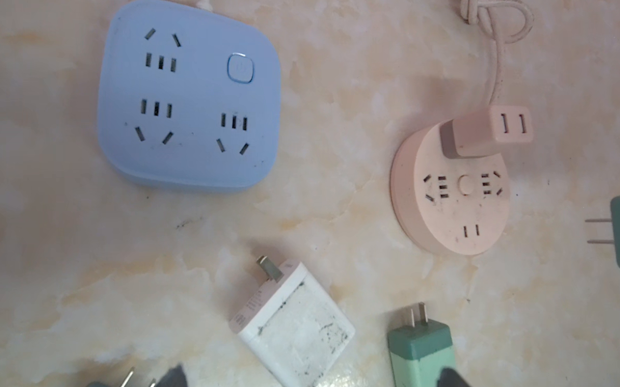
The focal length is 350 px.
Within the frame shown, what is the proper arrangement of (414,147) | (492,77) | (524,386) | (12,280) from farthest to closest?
(492,77) → (524,386) → (414,147) → (12,280)

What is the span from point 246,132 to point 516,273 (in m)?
0.275

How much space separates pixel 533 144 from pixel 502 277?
13.4cm

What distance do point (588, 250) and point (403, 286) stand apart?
0.238 metres

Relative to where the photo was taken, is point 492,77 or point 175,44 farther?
point 492,77

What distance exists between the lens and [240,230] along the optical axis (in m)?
0.227

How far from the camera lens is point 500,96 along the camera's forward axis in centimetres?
34.0

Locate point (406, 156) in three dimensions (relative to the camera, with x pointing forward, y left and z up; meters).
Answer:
(0.265, -0.073, 0.026)

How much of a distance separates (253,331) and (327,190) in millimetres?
106

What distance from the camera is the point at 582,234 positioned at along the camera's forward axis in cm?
36.5

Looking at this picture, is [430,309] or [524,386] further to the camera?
[524,386]

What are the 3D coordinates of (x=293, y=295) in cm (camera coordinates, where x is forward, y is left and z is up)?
(20.4, 1.0, -5.6)

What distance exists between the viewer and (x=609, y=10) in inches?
17.33

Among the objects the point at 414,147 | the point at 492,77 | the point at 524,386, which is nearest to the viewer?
the point at 414,147

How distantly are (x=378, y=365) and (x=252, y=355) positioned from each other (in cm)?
9.5

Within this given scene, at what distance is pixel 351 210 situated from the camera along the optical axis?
0.261 m

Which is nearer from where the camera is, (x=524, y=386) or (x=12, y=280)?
(x=12, y=280)

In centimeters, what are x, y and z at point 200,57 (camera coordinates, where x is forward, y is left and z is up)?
(19.9, 6.3, 7.3)

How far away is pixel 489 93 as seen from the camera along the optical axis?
33.5cm

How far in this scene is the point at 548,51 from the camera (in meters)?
0.380

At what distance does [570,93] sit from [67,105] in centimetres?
47.2

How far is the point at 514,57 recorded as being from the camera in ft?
1.168

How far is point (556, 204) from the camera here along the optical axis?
0.354 m
